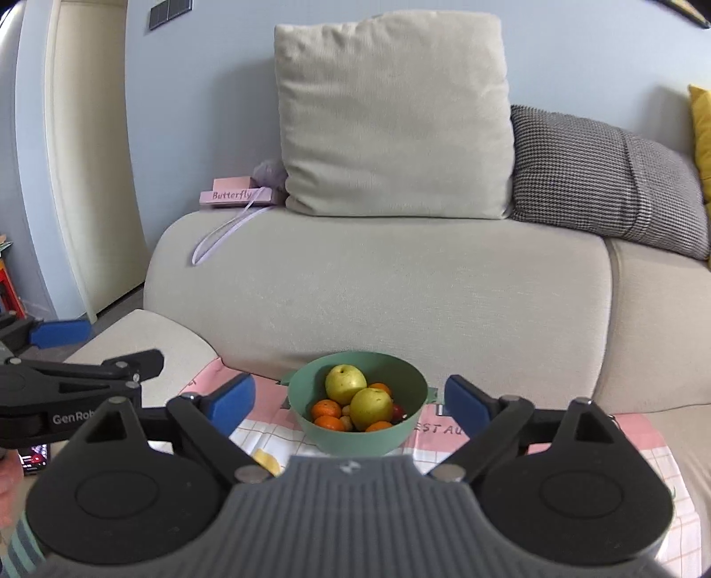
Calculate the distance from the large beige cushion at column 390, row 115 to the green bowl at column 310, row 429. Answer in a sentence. Taking depth into account, the large beige cushion at column 390, row 115 and the green bowl at column 310, row 429 are 0.498 m apart.
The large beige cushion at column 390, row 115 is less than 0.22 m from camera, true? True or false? False
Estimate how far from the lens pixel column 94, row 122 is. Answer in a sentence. Pixel column 94, row 122 is at a depth of 1.320 m.
